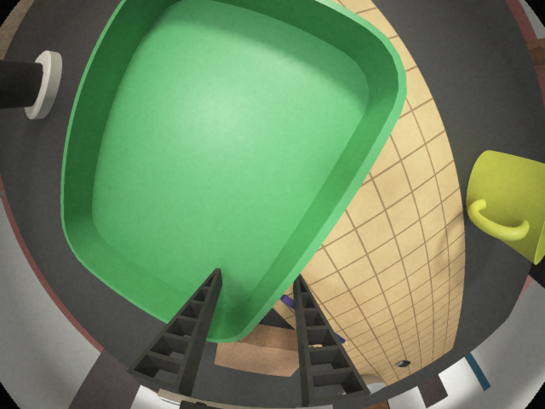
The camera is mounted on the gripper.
1. how far left-right is the USB stick seen at (403, 363) relative to the hand
Give it in inches.
Right by 9.7 inches.
2. Does pixel (120, 217) sit on the left-hand side of the gripper in this picture? True or false?
True.
3. Are my finger tips less than 5 inches off from the box seen at (262, 352)? True or false?
True.
4. Gripper-to-tray seen at (222, 147) alignment offset, please. Give it in inches.
Left by 0.8 inches, then up by 4.1 inches.
5. Does the end effector need a leftward or rightward shift to align with pixel (315, 72)?
Right.
6. Tell me if the tool tip is pointed at pixel (236, 165) with no more than 2 inches of miss. True or false?
False.
7. In the wrist-mounted camera's picture, how far above or below the tool's aim does the USB stick seen at (403, 363) appear? Give it in inches.
Down by 9.1 inches.
